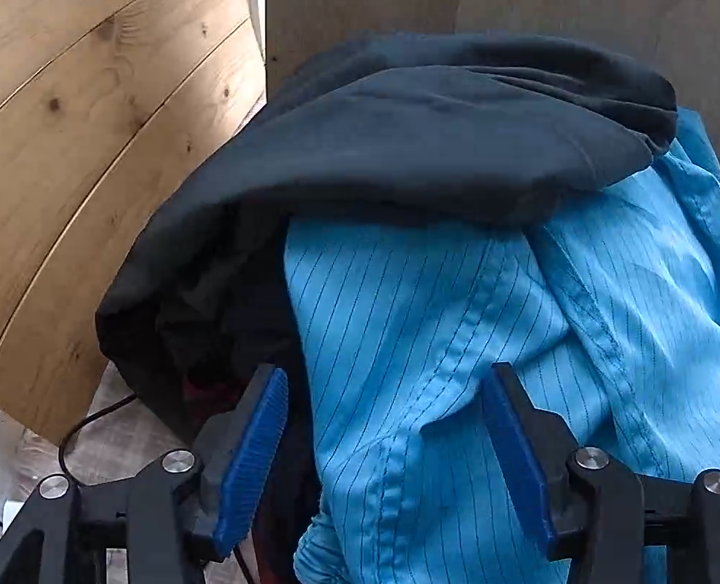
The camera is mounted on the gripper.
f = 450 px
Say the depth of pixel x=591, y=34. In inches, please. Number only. 12.0
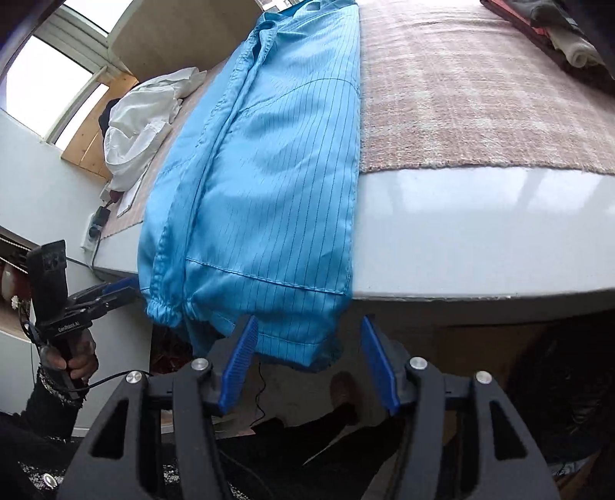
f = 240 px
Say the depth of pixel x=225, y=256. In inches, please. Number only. 6.5
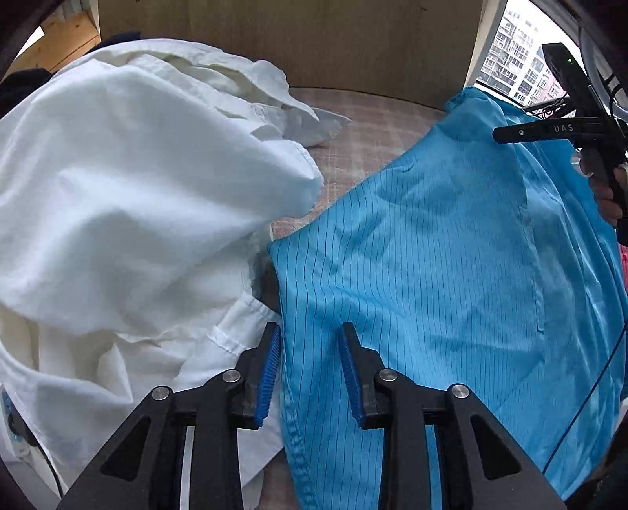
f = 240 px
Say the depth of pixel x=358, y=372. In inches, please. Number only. 3.3
